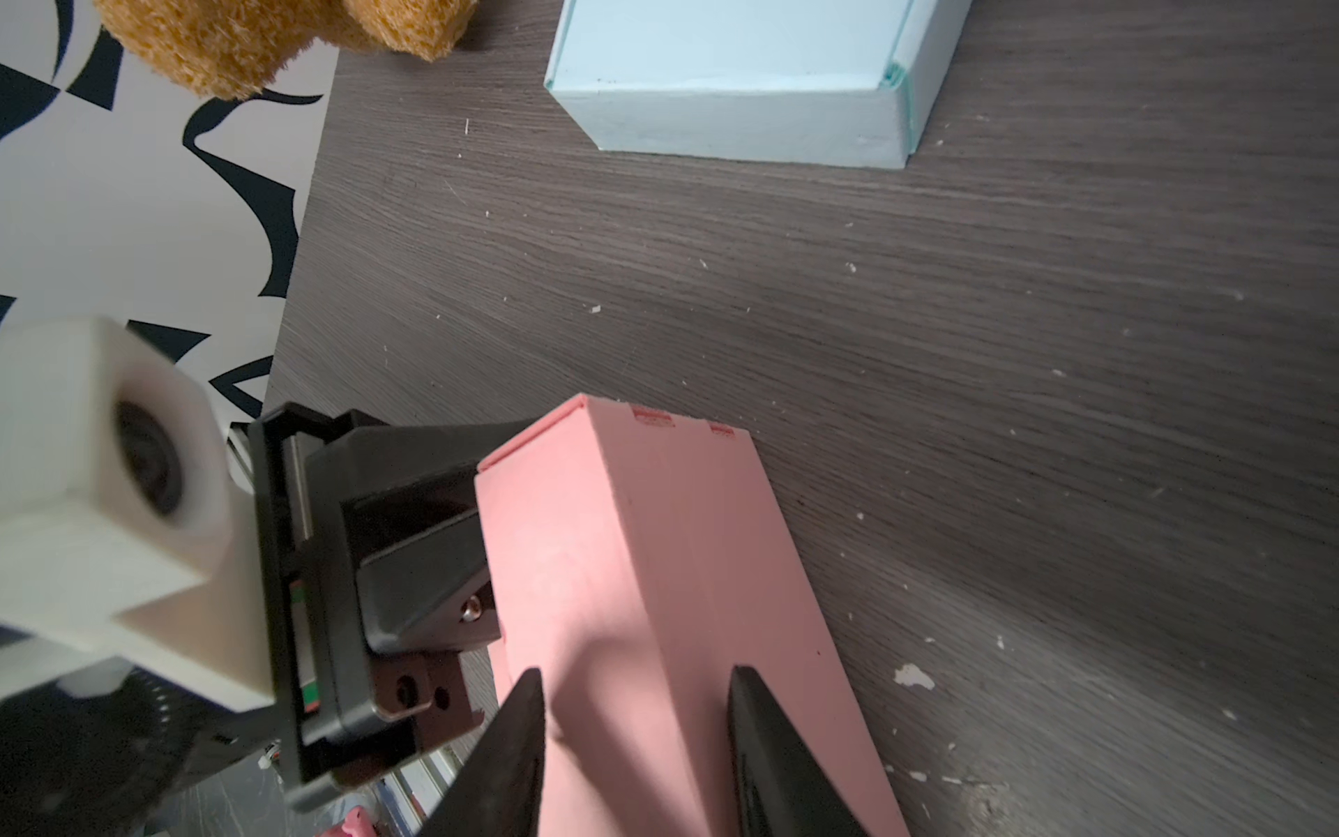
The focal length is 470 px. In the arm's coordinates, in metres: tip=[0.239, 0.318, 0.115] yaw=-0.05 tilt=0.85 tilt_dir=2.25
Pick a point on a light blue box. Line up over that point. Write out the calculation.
Light blue box: at (736, 79)
Where the gripper would land: (633, 690)
Error right in the image ≈ 0.003 m
Error up in the image ≈ 0.164 m
Image right, in the arm's axes = (cos(yaw), sin(yaw)) = (cos(-0.05), sin(-0.05)) = (0.999, -0.050)
Image up, in the arm's axes = (-sin(yaw), cos(yaw)) = (0.050, 0.999)
Move = error right * image right + error up * image up = 0.003 * (0.999, -0.050) + 0.164 * (0.050, 0.999) = (0.011, 0.164) m
Goal = tip + move = (0.239, 0.318) + (0.011, 0.164) = (0.250, 0.482) m
Length of the move = sqrt(0.011^2 + 0.164^2) = 0.164 m
Lined up already (within 0.02 m)? 0.164 >= 0.02, so no
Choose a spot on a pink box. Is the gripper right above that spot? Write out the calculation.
Pink box: at (644, 562)
Where the gripper would land: (633, 690)
Error right in the image ≈ 0.003 m
Error up in the image ≈ 0.024 m
Image right, in the arm's axes = (cos(yaw), sin(yaw)) = (cos(-0.05), sin(-0.05)) = (0.999, -0.050)
Image up, in the arm's axes = (-sin(yaw), cos(yaw)) = (0.050, 0.999)
Move = error right * image right + error up * image up = 0.003 * (0.999, -0.050) + 0.024 * (0.050, 0.999) = (0.004, 0.024) m
Goal = tip + move = (0.239, 0.318) + (0.004, 0.024) = (0.243, 0.342) m
Length of the move = sqrt(0.004^2 + 0.024^2) = 0.024 m
Lined up (within 0.02 m)? 0.024 >= 0.02, so no
